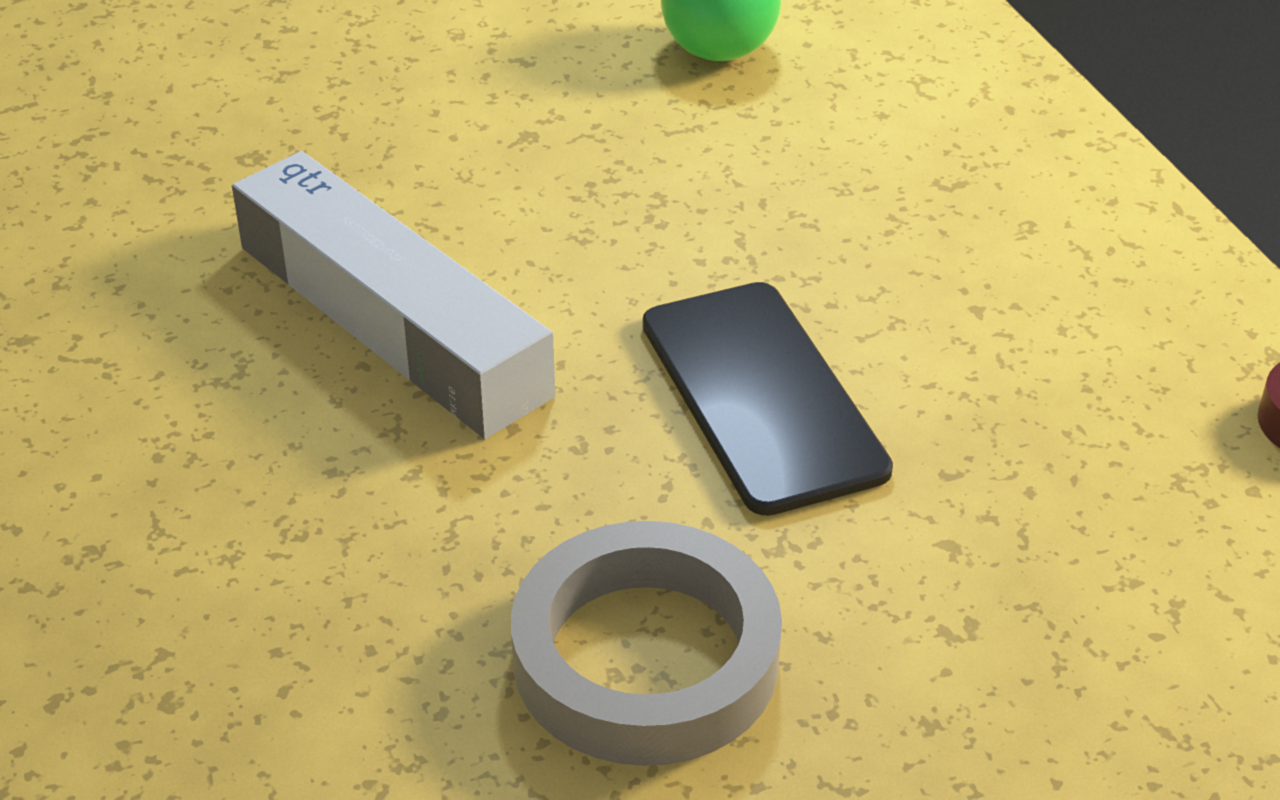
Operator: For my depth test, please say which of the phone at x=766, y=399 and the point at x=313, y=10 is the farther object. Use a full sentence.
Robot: Comparing how far the phone at x=766, y=399 and the point at x=313, y=10 are from the camera, the farther is the point at x=313, y=10.
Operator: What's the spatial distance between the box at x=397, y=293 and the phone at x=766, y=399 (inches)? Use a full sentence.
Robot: The estimated distance from the phone at x=766, y=399 to the box at x=397, y=293 is 6.8 inches.
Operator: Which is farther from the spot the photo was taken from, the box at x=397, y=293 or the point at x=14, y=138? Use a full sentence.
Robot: Of the box at x=397, y=293 and the point at x=14, y=138, the one sitting further away is the point at x=14, y=138.
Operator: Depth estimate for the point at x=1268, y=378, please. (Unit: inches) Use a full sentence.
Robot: The distance between the lens and the point at x=1268, y=378 is 35.2 inches.
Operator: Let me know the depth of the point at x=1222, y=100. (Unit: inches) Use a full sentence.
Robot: From where the picture was taken, the point at x=1222, y=100 is about 106.4 inches away.
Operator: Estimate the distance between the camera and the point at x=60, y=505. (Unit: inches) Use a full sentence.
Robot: Seen from the camera, the point at x=60, y=505 lies at a depth of 33.9 inches.
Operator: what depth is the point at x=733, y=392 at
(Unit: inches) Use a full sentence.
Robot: The distance between the lens and the point at x=733, y=392 is 35.5 inches.
